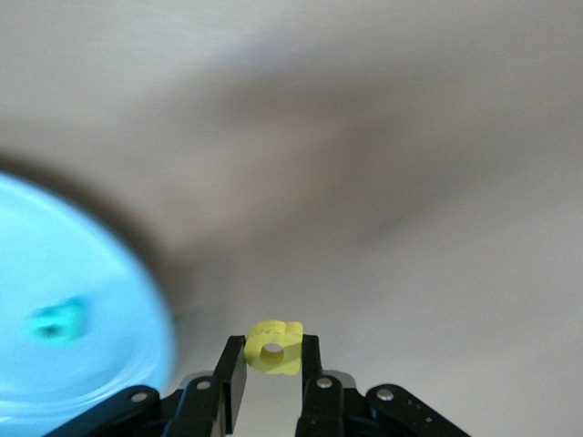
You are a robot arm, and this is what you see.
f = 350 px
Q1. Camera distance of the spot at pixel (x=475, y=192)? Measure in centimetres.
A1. 19.7 cm

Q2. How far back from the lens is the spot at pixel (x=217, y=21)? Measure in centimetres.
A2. 15.1 cm

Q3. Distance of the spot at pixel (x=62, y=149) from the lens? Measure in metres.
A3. 0.168 m

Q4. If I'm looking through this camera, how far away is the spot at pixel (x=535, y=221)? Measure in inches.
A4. 8.2 in

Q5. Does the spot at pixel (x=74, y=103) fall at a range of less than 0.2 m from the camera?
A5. Yes

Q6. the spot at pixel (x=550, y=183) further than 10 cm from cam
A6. Yes

